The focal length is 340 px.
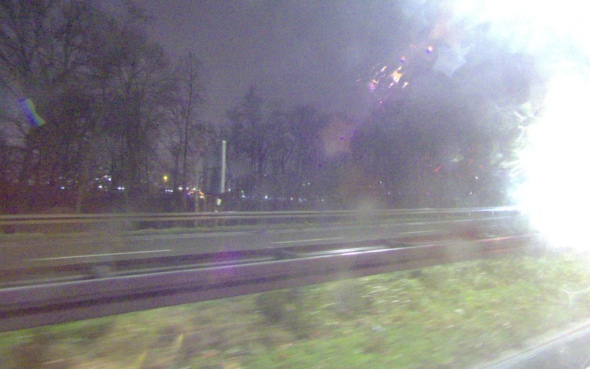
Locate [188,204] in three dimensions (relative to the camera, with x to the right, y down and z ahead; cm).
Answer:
(-464, 84, 1455)

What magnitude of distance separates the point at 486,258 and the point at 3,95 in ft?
84.8

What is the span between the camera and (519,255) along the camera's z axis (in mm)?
5986

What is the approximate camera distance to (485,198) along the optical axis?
31.6 meters

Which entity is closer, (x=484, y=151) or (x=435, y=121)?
(x=435, y=121)

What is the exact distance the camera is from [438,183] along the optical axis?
2928 cm

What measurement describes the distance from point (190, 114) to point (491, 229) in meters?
43.1

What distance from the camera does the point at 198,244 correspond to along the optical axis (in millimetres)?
9421

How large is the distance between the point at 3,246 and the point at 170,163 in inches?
304

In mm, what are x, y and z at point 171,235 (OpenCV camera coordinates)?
(-4568, 1806, 12359)

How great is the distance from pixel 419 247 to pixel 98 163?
1827 centimetres

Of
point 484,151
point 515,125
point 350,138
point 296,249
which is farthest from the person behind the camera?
point 350,138

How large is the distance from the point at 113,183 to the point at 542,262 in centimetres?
1935

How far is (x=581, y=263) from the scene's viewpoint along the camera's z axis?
635 centimetres

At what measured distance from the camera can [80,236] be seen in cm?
1101

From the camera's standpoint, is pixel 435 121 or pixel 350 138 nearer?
pixel 435 121

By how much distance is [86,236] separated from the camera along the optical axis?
36.4 ft

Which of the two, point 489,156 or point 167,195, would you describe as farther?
point 489,156

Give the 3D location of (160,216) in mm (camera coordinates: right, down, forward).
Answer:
(-5151, 1163, 12805)

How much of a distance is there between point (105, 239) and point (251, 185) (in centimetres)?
871

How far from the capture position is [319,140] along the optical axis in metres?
40.8

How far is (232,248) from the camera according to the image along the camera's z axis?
8659 mm

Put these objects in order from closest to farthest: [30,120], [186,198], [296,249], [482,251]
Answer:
1. [482,251]
2. [296,249]
3. [186,198]
4. [30,120]
